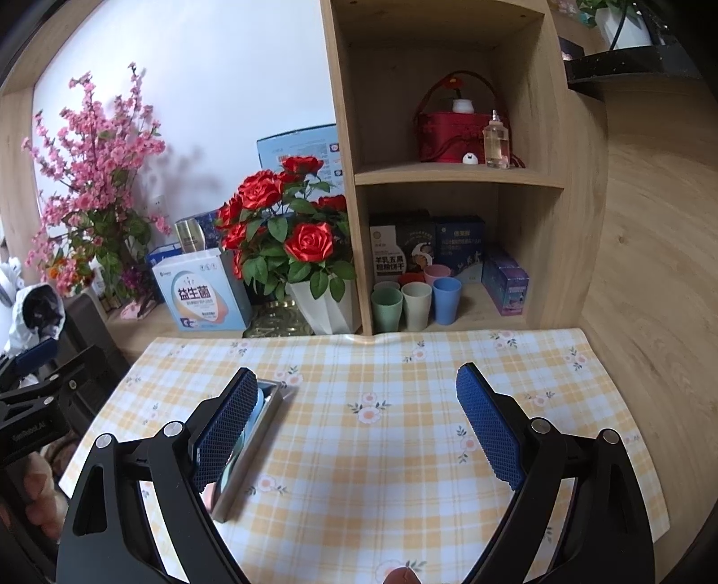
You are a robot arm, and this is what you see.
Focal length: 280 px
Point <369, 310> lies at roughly 57.1 centimetres from the camera.
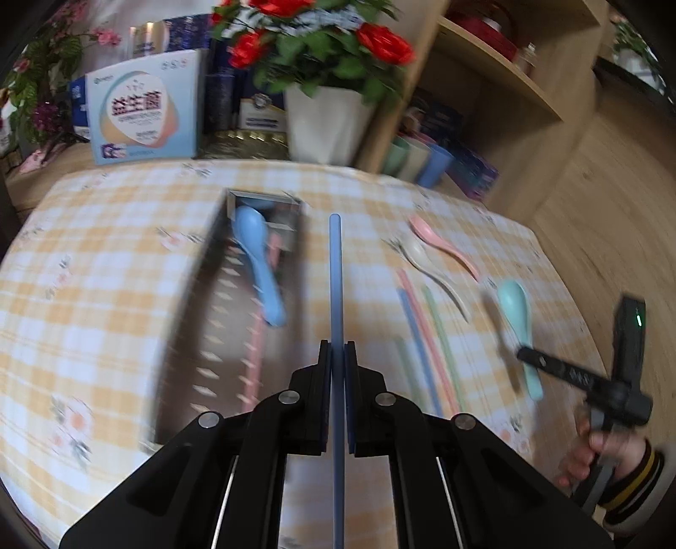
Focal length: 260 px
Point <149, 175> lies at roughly 32.9 centimetres from the camera.
